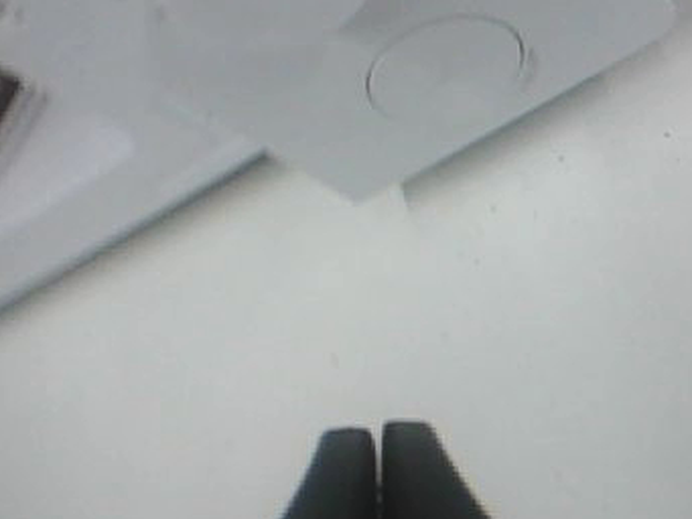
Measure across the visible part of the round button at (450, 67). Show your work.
Actual size: about 3.6 cm
Edge pixels: (372, 67), (524, 67)
Size in the image = 524 - 372 = 152 px
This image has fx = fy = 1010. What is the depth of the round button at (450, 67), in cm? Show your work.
Distance from the camera = focal length * actual size / size in the image = 1010 * 3.6 / 152 = 23.9 cm
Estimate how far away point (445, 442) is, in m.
0.240
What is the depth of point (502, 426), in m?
0.235
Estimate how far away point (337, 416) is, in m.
0.258
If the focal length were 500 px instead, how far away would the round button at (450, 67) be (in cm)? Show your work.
Distance from the camera = focal length * actual size / size in the image = 500 * 3.6 / 152 = 11.8 cm
